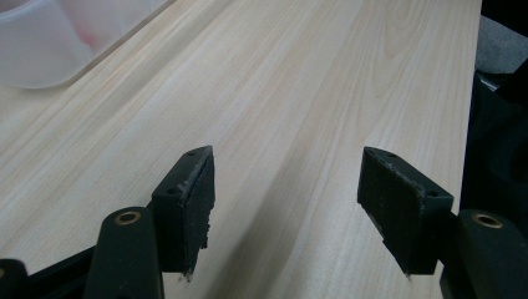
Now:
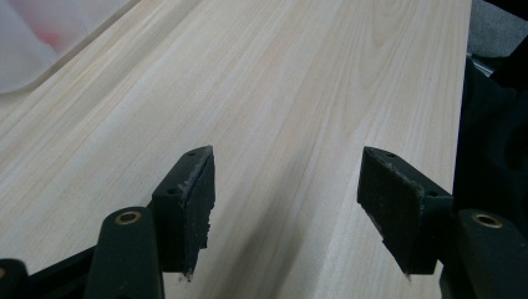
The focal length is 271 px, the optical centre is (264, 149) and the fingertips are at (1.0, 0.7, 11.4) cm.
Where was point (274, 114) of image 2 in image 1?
[292, 118]
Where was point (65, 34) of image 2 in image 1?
[100, 35]
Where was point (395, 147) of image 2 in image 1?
[406, 154]
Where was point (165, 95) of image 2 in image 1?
[190, 96]
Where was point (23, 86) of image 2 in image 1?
[62, 82]
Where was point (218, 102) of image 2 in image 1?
[240, 105]
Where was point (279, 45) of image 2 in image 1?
[297, 53]
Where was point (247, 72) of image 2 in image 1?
[267, 78]
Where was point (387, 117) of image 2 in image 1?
[399, 125]
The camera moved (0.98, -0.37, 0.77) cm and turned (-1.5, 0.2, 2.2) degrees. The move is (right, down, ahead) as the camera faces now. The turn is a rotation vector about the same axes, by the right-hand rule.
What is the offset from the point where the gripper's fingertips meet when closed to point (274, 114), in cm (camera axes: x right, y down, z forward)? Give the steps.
Same point in image 1: (292, 118)
Lens distortion: small
Corrected for the turn = (292, 118) rotated by (1.5, -0.2, -2.2) degrees = (290, 110)
Parallax in x = 290 - 274 = 16 px
Pixels from centre = 290 - 264 = 26 px
Depth = (focal length · move right - pixels from centre · move ahead) / parallax = (271 · 0.98 - 26 · 0.77) / 16 = (265.58 - 20.02) / 16 = 245.56 / 16 = 15.3 cm
Right of the camera = (x - centre x) · depth / focal length = (274 - 264) · 15.3 / 271 = 0.6 cm
Down from the camera = (y - centre y) · depth / focal length = (114 - 149) · 15.3 / 271 = -2.0 cm
From the fingertips = (right, down, depth) - fingertips = (0.6, -2.0, 15.3) - (1.0, 0.7, 11.4) = (-0.4, -2.7, 3.9) cm
Would the fingertips close on that exact spot? no
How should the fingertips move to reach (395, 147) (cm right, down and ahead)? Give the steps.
Same point in image 1: (406, 154)
Lens distortion: small
Corrected for the turn = (406, 154) rotated by (1.5, -0.2, -2.2) degrees = (405, 141)
Parallax in x = 405 - 395 = 10 px
Pixels from centre = 405 - 264 = 141 px
Depth = (focal length · move right - pixels from centre · move ahead) / parallax = (271 · 0.98 - 141 · 0.77) / 10 = (265.58 - 108.57) / 10 = 157.01 / 10 = 15.7 cm
Right of the camera = (x - centre x) · depth / focal length = (395 - 264) · 15.7 / 271 = 7.6 cm
Down from the camera = (y - centre y) · depth / focal length = (147 - 149) · 15.7 / 271 = -0.1 cm
From the fingertips = (right, down, depth) - fingertips = (7.6, -0.1, 15.7) - (1.0, 0.7, 11.4) = (6.6, -0.8, 4.3) cm
Would the fingertips close on that exact spot? no
